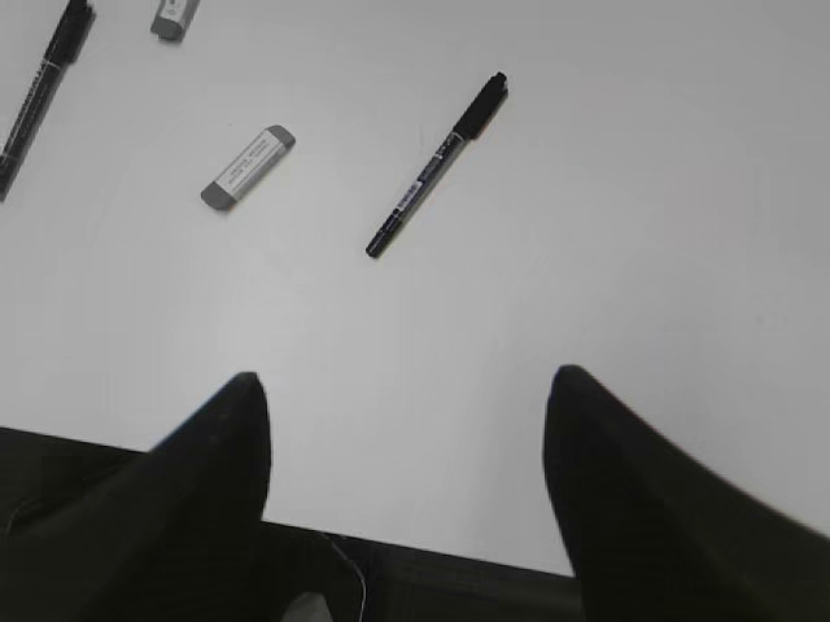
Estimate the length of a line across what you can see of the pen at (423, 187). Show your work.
Real span ≈ 13.7 cm
Edges: (371, 257), (506, 78)
Span in the image = √((506 − 371)² + (257 − 78)²) = 224 px
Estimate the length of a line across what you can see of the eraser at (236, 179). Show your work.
Real span ≈ 6.4 cm
Edges: (210, 206), (286, 130)
Span in the image = √((286 − 210)² + (206 − 130)²) = 107 px
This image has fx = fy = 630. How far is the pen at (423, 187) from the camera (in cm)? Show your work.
Depth = focal length × real span / span in the image = 630 × 13.7 / 224 = 38.5 cm
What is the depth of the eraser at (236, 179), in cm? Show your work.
Depth = focal length × real span / span in the image = 630 × 6.4 / 107 = 37.7 cm
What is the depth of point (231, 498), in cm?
9.7
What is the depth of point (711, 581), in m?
0.062
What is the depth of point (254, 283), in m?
0.374
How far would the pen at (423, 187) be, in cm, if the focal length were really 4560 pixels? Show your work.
Depth = focal length × real span / span in the image = 4560 × 13.7 / 224 = 278.9 cm
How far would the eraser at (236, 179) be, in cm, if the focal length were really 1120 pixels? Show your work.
Depth = focal length × real span / span in the image = 1120 × 6.4 / 107 = 67.0 cm
